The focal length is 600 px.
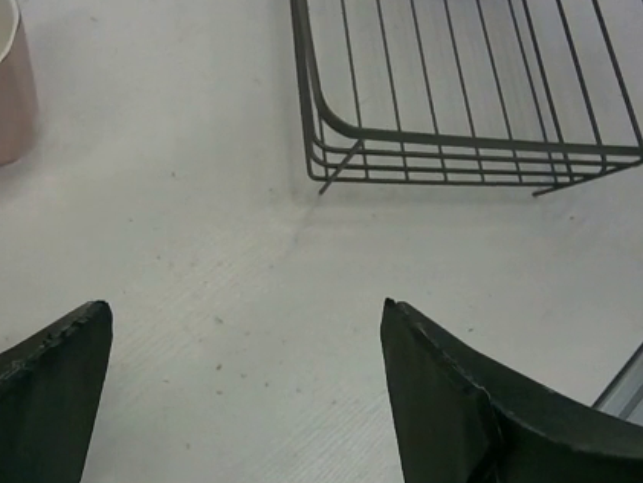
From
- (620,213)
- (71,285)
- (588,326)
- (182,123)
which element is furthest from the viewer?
(620,213)

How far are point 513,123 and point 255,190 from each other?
22.6 cm

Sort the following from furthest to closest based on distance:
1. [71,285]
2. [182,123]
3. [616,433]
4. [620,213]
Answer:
[620,213] > [182,123] > [71,285] > [616,433]

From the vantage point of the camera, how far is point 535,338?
43.8 cm

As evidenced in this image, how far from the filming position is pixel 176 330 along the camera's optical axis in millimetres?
367

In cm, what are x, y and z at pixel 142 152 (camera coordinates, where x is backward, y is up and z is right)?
(-40.1, 6.1, -12.3)

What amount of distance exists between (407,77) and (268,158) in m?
0.140

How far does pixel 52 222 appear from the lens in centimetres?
36.7

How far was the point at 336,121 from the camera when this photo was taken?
31.7 centimetres

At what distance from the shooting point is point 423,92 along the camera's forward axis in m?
0.482

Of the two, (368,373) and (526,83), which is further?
(526,83)

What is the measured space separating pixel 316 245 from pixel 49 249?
6.90 inches

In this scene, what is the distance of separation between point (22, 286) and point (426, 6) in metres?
0.391

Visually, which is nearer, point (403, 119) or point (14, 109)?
point (14, 109)

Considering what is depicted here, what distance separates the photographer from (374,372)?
0.395 m

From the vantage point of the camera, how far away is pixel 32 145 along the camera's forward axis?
380 millimetres

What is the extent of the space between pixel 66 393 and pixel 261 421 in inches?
10.41

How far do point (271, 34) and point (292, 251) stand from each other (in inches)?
7.01

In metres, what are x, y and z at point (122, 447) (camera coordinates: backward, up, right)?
(-0.337, -0.119, -0.115)

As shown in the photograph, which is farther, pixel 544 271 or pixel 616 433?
pixel 544 271

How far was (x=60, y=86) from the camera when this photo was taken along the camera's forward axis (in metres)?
0.399

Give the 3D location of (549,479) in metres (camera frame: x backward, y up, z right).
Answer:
(-0.069, -0.027, 0.026)

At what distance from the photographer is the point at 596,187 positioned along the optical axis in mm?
502
